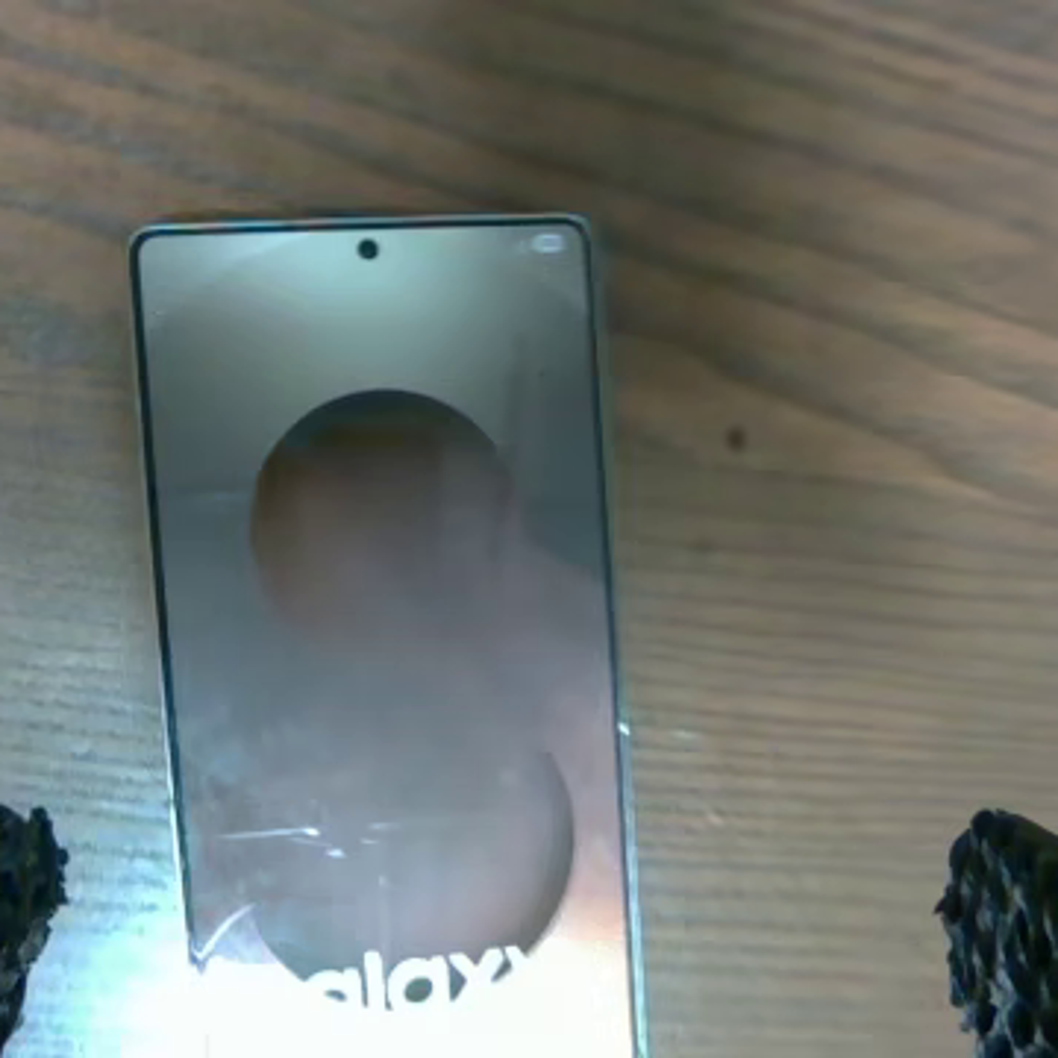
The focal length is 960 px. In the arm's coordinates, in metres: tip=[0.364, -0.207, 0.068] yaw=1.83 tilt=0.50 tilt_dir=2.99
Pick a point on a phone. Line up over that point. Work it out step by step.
Phone: at (380, 589)
Going straight down, the gripper lands at: (409, 726)
Error right in the picture: about -0.005 m
Error up in the picture: about 0.024 m
Picture right, in the arm's axes = (cos(yaw), sin(yaw)) = (cos(1.83), sin(1.83)) = (-0.256, 0.967)
Picture up, in the arm's axes = (-sin(yaw), cos(yaw)) = (-0.967, -0.256)
Move = error right * picture right + error up * picture up = -0.005 * (-0.256, 0.967) + 0.024 * (-0.967, -0.256) = (-0.022, -0.011) m
New position = tip + move = (0.364, -0.207) + (-0.022, -0.011) = (0.342, -0.218) m
Distance to move = sqrt((-0.022)^2 + (-0.011)^2) = 0.025 m
Already lined up (within 0.02 m)? 0.025 >= 0.02, so no
